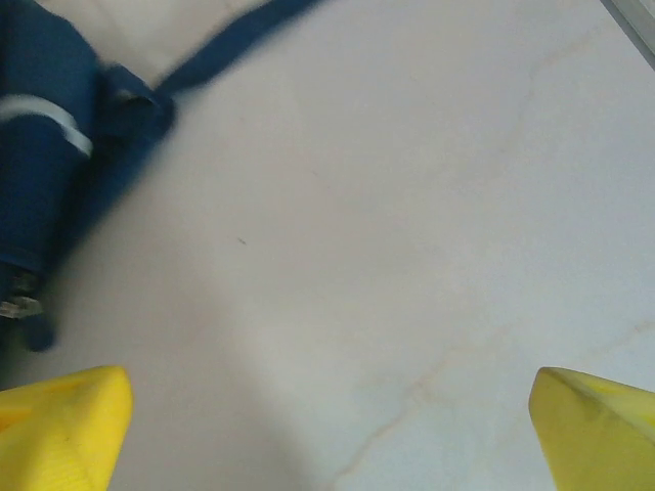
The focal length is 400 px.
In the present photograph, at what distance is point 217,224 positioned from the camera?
9.67 inches

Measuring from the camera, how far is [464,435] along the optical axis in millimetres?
191

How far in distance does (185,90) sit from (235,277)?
0.145m

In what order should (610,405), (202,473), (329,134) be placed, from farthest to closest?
(329,134) → (202,473) → (610,405)

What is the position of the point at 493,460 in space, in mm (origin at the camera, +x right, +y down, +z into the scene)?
(78, 100, 186)

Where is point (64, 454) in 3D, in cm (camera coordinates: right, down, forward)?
(-4.8, 3.8, 7.3)

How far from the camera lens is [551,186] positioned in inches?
9.04

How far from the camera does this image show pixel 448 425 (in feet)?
0.634

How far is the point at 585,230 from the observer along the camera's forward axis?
0.717ft

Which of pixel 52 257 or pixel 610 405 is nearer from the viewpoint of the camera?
pixel 610 405

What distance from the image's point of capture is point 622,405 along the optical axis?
0.072 m

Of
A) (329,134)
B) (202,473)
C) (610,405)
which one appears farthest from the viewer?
(329,134)

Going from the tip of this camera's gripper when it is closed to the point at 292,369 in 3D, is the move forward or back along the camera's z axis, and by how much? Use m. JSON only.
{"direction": "forward", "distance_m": 0.117}

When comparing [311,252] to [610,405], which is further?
[311,252]

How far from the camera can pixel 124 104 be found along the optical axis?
251 millimetres

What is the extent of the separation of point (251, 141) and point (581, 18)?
0.239 m

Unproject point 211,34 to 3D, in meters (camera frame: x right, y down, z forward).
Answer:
(-0.088, -0.162, 0.306)

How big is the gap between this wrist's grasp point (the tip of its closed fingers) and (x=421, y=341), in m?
0.125

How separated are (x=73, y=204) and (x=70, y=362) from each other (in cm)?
9.2

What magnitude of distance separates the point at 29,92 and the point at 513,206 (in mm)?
271

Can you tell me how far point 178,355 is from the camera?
0.724ft

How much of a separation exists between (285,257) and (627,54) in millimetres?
255

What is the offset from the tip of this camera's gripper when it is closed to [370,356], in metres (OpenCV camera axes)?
(0.022, 0.024, 0.115)

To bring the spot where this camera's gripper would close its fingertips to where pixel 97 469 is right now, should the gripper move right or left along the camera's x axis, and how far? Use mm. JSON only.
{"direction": "left", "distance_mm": 49}

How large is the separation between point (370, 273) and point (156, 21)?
27.0 centimetres

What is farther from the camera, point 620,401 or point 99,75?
point 99,75

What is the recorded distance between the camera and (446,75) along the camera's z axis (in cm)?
26.5
